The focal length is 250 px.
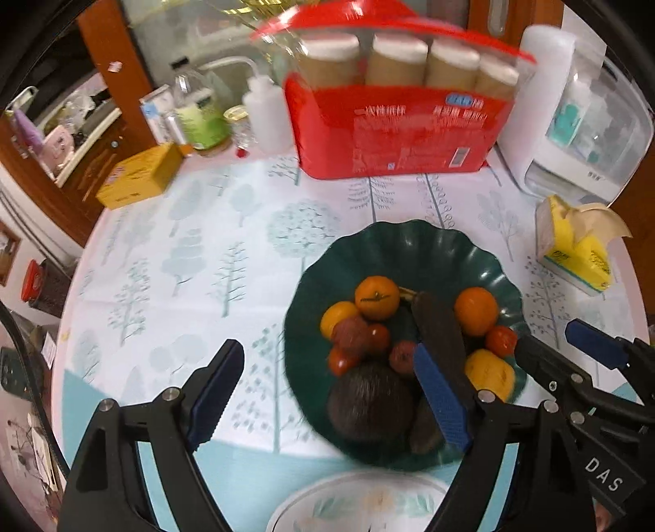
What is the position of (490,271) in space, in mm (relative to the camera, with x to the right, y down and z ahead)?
(173, -7, 225)

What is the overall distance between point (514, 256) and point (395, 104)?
22.9 cm

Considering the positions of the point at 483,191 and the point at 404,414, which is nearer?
the point at 404,414

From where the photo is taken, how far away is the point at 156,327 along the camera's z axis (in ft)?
0.820

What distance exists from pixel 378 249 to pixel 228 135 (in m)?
0.336

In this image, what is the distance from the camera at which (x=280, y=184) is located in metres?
0.328

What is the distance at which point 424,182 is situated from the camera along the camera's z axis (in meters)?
0.313

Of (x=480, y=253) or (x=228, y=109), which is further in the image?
(x=228, y=109)

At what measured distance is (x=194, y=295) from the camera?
0.868 feet

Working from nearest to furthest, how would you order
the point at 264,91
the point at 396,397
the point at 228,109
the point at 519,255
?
the point at 396,397
the point at 519,255
the point at 264,91
the point at 228,109

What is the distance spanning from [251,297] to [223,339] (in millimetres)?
54

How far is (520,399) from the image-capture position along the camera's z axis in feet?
0.597

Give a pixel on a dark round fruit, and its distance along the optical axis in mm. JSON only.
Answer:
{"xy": [370, 403], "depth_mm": 153}

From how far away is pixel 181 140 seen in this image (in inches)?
14.27

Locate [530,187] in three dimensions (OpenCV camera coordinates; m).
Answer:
(0.326, -0.144, 0.284)

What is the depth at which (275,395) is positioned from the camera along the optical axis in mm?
213

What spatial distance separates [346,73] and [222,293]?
0.853ft

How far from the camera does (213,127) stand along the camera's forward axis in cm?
33.3
